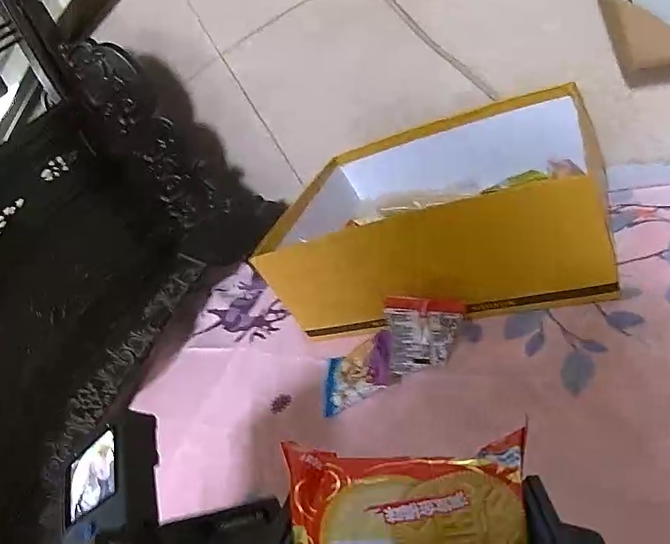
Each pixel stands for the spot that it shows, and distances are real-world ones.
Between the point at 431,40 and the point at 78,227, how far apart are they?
1.749 feet

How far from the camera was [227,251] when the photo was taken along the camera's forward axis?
75.8cm

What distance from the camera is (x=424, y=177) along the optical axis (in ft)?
1.930

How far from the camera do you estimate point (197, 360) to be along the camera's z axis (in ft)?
2.130

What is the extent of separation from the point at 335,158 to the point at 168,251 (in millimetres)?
321

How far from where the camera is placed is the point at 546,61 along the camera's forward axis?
45.9 cm

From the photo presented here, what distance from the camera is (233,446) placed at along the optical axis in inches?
17.94

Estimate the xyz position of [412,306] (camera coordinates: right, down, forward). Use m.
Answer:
(0.064, 0.028, 0.393)

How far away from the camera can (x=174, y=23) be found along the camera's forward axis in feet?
2.000

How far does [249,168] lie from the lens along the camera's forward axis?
74.2 centimetres

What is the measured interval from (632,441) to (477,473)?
22.0 centimetres

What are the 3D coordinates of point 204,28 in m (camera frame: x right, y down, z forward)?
(-0.194, -0.348, 0.600)

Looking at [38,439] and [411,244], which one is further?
[38,439]

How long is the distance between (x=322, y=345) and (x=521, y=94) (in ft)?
1.184

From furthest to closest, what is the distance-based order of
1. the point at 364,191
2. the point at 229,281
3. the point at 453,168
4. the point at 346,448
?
the point at 229,281 → the point at 364,191 → the point at 453,168 → the point at 346,448

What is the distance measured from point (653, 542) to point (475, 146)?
1.496 ft

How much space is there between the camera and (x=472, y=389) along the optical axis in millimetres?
349

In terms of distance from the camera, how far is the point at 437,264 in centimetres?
38.8

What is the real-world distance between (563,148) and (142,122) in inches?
22.12

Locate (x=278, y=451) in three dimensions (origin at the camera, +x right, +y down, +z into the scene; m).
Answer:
(-0.055, 0.160, 0.413)

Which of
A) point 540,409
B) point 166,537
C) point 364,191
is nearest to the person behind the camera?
point 166,537

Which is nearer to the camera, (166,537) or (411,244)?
(166,537)

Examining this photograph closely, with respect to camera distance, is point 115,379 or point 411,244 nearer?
point 411,244
